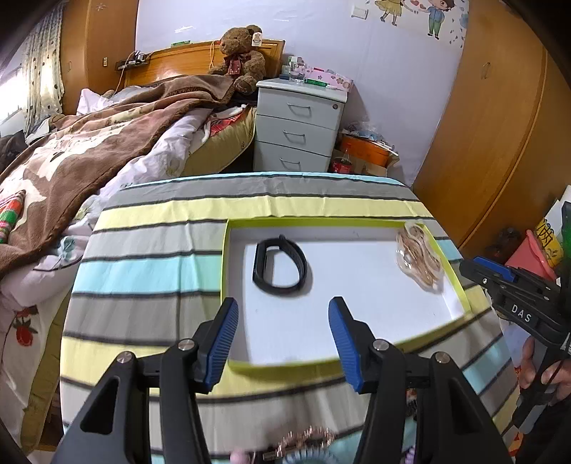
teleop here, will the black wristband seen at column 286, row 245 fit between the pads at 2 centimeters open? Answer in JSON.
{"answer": false}
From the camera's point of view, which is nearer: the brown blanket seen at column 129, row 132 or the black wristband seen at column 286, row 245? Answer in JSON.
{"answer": "black wristband"}
